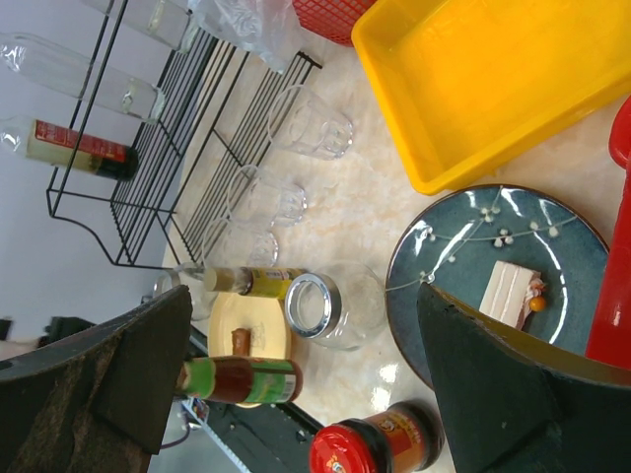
1. What lateral offset separates the red lid at (340, 450) from the gripper's fingertips? Report lengths in meters. Leave out the unit. Count right as positive.
0.024
2. How far ahead along the tool axis is the blue plate at (480, 226) from the TCP? Report lengths in meters. Leave out the unit.
0.176
3. For alignment with the blue plate at (480, 226), what lateral step should the arm take? Report lengths in meters. Leave out the unit. Use signs: + is right.
0.169
4. Quick one: fingertip distance to the yellow tray at (476, 79)? Report lengths in meters. Leave out the unit.
0.375
